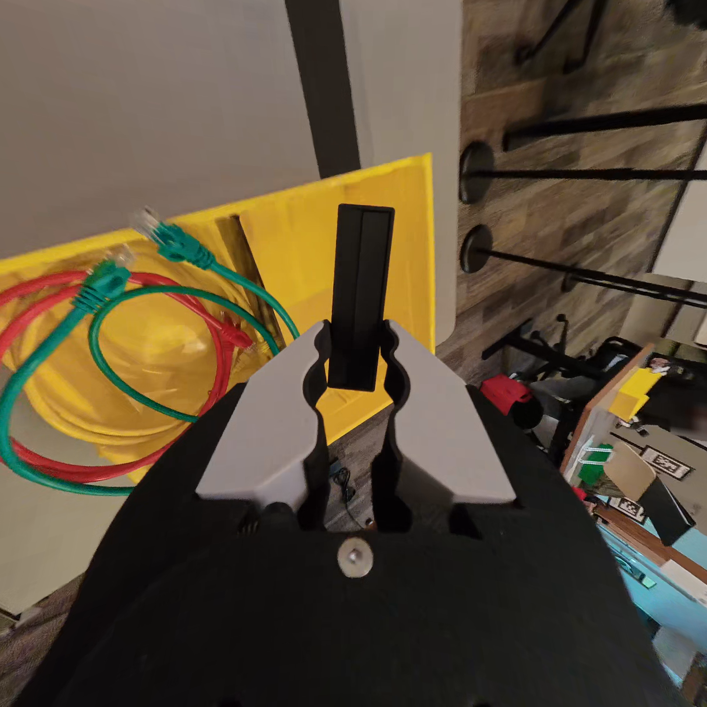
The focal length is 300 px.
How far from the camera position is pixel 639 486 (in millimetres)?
1721

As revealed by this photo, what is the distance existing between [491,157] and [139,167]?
1574 mm

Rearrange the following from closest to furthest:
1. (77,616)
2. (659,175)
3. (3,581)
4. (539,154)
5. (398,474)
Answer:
(77,616), (398,474), (3,581), (659,175), (539,154)

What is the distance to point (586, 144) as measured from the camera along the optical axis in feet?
5.818

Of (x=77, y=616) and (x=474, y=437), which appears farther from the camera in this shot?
(x=474, y=437)

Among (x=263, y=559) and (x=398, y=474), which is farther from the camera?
(x=398, y=474)

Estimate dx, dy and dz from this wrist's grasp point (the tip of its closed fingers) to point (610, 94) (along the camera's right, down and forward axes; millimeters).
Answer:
(1473, -1467, 1547)

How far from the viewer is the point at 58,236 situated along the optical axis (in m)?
0.198

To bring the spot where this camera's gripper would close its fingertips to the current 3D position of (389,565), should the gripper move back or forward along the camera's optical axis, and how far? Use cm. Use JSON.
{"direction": "back", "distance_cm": 10.4}

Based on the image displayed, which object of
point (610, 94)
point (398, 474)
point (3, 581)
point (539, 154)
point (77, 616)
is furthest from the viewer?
point (610, 94)

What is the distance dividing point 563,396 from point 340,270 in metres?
2.638

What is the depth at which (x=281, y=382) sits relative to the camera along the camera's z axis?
93 mm

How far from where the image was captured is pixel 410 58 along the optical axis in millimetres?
279

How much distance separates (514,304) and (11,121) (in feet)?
7.728

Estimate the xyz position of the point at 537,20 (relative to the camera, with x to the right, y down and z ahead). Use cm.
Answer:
(75.0, -135.7, 121.0)

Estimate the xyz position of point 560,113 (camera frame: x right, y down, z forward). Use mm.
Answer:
(1064, -1233, 1526)

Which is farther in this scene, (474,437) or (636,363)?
(636,363)

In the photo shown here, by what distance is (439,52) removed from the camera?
11.54 inches

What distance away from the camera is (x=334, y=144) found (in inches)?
10.74

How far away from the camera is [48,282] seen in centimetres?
16.7

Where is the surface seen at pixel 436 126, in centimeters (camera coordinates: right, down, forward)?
(9.1, -24.8, 32.5)

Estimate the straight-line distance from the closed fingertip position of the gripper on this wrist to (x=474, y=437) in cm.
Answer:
9.0

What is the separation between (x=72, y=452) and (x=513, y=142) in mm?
1846

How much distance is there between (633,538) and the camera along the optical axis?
9.828ft

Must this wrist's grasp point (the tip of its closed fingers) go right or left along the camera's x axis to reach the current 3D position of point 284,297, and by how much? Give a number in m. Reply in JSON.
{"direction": "left", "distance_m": 0.070}

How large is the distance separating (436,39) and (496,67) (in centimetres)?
134.0

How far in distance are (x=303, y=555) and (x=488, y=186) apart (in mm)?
1743
